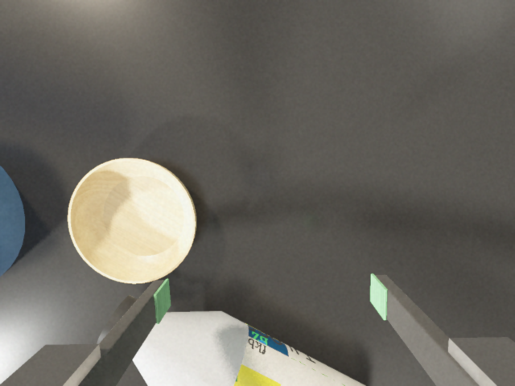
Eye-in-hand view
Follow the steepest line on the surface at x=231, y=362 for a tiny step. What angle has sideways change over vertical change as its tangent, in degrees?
40

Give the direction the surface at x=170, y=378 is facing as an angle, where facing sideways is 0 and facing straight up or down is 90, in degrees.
63

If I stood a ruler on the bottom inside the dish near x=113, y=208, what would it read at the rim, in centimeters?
1.8

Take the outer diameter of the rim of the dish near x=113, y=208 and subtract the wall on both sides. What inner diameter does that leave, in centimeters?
7.7

